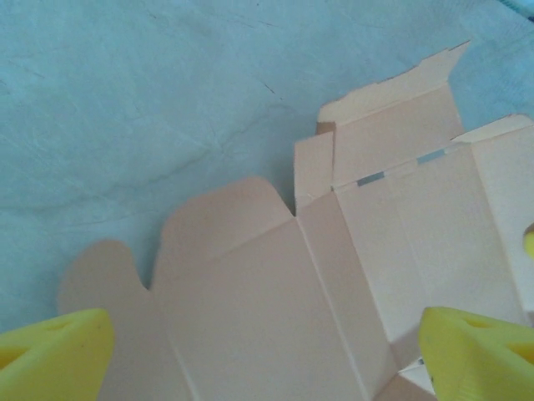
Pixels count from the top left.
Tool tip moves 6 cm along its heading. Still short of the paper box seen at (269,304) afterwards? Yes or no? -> yes
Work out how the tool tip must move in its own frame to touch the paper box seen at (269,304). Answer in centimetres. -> 0.4 to the right / 7.8 down / 9.1 forward
